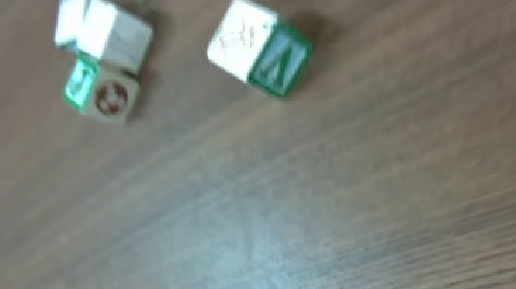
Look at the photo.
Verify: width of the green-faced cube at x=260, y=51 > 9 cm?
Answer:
No.
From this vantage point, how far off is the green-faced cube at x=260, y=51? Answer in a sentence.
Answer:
Relative to the camera, the green-faced cube at x=260, y=51 sits at a depth of 192 mm.
